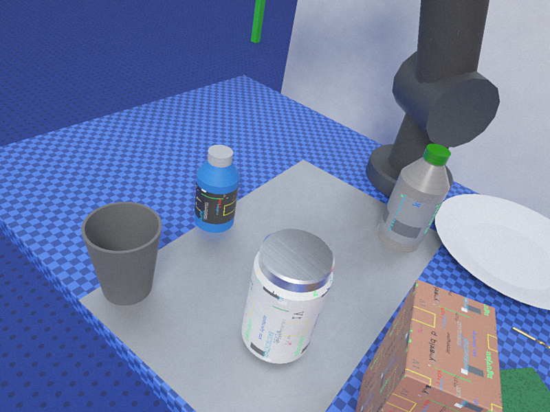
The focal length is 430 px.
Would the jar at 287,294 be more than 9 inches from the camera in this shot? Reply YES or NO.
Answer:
YES
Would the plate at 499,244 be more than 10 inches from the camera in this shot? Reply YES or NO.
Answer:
YES
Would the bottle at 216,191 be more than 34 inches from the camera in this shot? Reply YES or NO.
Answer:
NO
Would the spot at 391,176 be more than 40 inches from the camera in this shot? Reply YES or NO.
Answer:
NO
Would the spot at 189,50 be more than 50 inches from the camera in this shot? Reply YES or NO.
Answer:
YES
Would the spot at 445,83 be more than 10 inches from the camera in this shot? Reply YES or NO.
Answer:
YES
